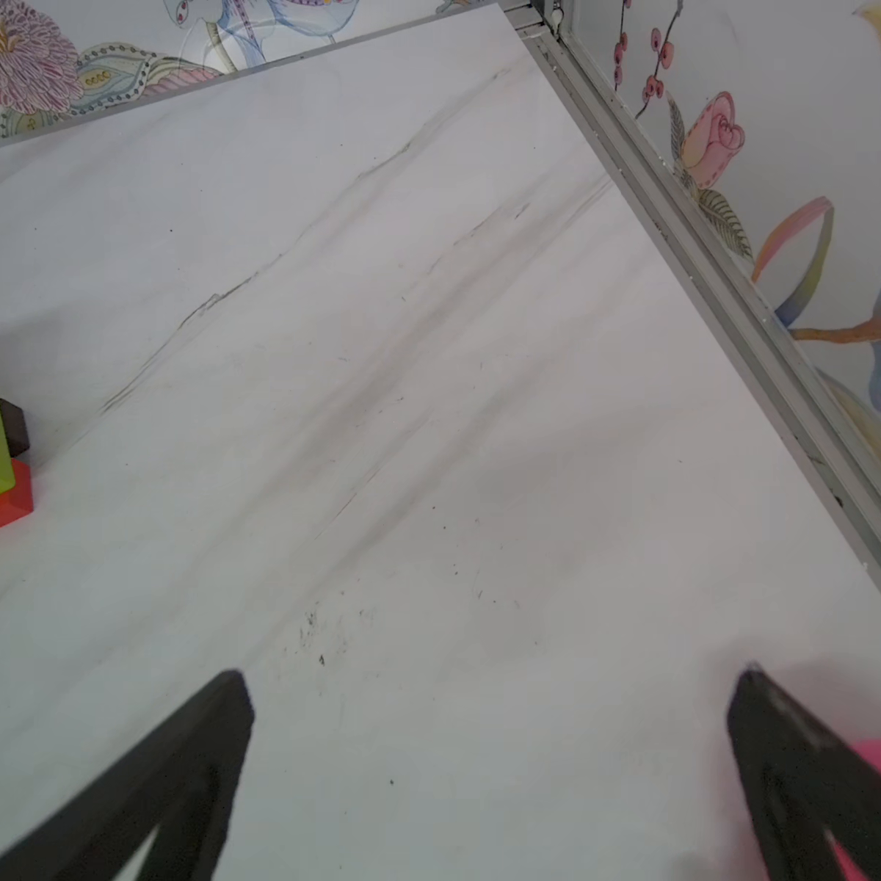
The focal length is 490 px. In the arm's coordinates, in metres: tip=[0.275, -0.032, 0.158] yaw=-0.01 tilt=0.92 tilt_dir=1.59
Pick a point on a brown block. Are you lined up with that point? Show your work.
Brown block: pixel (14, 426)
Going straight down, the gripper lands at: (497, 683)
Gap right in the picture: about -0.276 m
Gap up in the picture: about 0.126 m
Picture right, in the arm's axes = (cos(yaw), sin(yaw)) = (cos(-0.01), sin(-0.01)) = (1.000, -0.010)
Picture up, in the arm's axes = (-sin(yaw), cos(yaw)) = (0.010, 1.000)
Move = gap right * picture right + gap up * picture up = -0.276 * (1.000, -0.010) + 0.126 * (0.010, 1.000) = (-0.275, 0.129) m
New position = tip + move = (0.275, -0.032) + (-0.275, 0.129) = (0.000, 0.097) m
Distance to move = sqrt((-0.275)^2 + 0.129^2) = 0.304 m
Lined up (within 0.02 m)? 0.304 >= 0.02, so no
